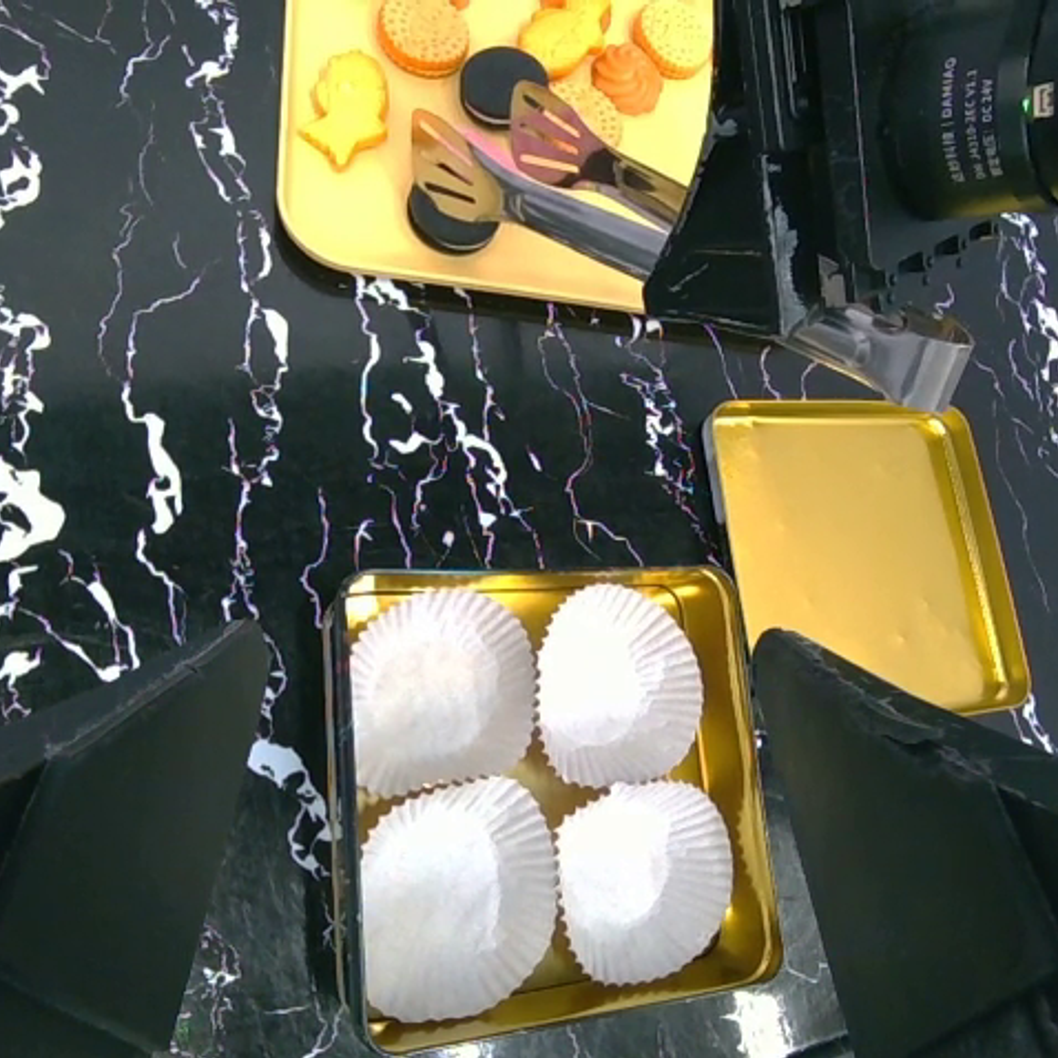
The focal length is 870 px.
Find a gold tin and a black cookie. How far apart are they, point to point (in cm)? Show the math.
Gold tin: pixel (698, 596), depth ~ 38.8 cm
Black cookie: pixel (490, 71), depth ~ 44.8 cm
Difference in the image plane ~ 28.6 cm
Depth difference = 44.8 - 38.8 = 6.0 cm
Total distance = sqrt(difference in the image plane**2 + depth difference**2) = sqrt(28.6**2 + 6.0**2) = 29.2 cm
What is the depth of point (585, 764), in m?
0.35
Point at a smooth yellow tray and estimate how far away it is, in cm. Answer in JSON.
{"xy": [344, 215], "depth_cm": 41.3}
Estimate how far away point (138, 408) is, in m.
0.36
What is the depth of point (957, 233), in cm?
25.7
